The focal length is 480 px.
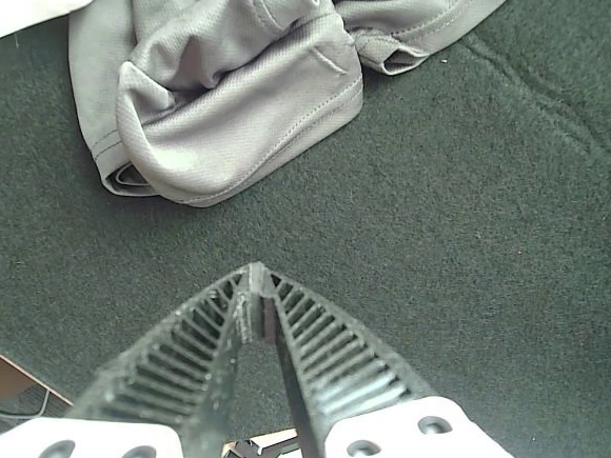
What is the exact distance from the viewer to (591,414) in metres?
0.260

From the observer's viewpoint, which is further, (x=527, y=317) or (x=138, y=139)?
(x=527, y=317)

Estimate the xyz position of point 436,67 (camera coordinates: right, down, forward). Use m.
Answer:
(0.064, -0.079, 0.233)

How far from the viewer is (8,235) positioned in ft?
0.862

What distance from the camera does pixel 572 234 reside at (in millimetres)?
238

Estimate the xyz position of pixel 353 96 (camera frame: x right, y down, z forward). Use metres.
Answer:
(0.023, -0.065, 0.232)

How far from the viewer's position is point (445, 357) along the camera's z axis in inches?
10.38

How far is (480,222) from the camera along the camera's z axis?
0.245m

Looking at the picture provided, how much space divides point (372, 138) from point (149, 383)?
181 mm

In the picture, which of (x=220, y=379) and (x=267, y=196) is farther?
(x=267, y=196)

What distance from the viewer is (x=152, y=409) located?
3.46 inches

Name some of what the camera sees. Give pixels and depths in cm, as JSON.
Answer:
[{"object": "grey shirt", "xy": [235, 85], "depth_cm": 19.9}]

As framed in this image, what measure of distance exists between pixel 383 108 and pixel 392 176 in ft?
0.113

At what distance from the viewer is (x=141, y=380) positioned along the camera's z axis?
92 mm

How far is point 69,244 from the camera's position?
10.34 inches

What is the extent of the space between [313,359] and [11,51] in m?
0.232

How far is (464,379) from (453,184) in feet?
0.352
